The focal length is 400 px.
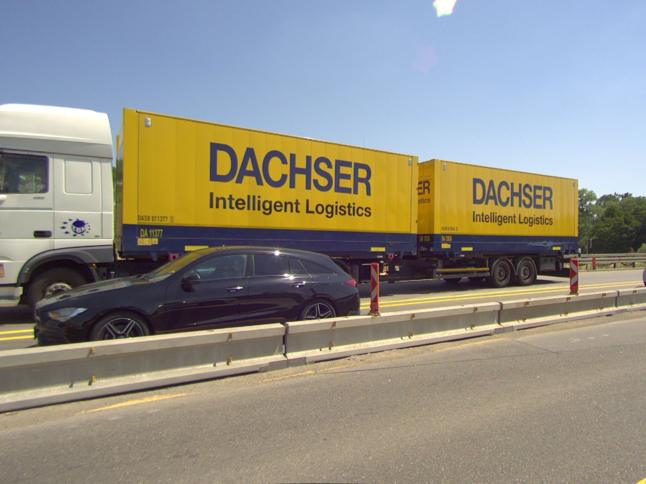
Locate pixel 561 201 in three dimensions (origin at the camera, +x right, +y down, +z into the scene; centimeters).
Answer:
(926, -152, 1551)

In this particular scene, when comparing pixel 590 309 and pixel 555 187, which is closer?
pixel 590 309

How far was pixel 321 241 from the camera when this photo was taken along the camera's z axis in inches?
401

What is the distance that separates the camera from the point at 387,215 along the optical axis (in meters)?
11.2

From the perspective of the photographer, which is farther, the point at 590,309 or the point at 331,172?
the point at 331,172

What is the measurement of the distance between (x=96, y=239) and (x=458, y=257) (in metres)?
10.6

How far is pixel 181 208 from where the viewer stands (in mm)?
8368

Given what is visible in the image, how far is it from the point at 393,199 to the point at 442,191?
2036 mm

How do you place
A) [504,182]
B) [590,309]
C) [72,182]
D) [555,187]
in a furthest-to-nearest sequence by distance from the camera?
1. [555,187]
2. [504,182]
3. [590,309]
4. [72,182]

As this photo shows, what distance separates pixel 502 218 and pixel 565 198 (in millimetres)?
3896

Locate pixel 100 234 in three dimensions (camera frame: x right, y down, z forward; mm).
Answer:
(-4274, -143, 7617)

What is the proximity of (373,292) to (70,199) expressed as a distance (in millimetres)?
5873

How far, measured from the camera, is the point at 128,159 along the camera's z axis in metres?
7.90

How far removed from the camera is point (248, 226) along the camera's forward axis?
9.12m

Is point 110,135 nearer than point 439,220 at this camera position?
Yes

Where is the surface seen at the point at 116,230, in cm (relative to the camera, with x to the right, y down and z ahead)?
(-403, -21, 777)

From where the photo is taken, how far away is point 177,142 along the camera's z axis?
8.28 meters

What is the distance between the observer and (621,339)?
619 centimetres

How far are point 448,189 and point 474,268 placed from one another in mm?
2756

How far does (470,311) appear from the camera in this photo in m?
6.50

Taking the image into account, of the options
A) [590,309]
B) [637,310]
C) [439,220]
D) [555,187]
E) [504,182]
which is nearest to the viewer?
[590,309]

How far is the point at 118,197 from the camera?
7775 mm

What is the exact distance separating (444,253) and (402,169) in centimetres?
369
